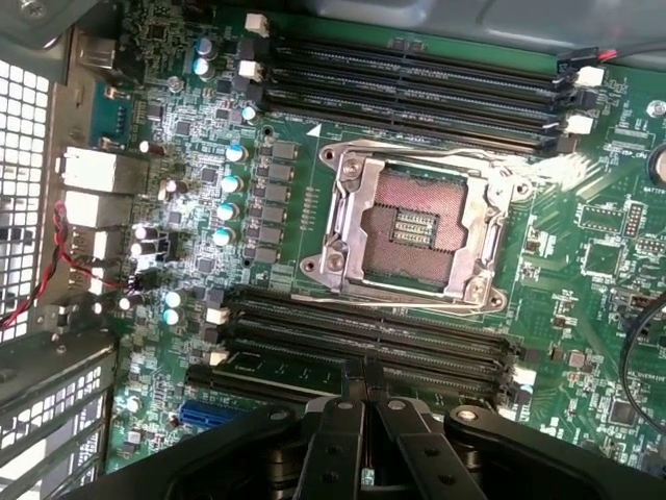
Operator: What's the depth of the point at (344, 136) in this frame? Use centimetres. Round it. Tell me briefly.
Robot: 20 cm, roughly.
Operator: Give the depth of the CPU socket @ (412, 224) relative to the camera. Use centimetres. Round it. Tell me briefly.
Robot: Its depth is about 20 cm.
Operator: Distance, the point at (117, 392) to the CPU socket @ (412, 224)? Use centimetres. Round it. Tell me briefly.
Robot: It's about 18 cm.
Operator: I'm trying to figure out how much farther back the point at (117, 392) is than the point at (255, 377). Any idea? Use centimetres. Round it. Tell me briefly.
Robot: My estimate is 4 cm.
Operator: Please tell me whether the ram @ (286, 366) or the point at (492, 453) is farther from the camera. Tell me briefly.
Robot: The ram @ (286, 366) is farther.
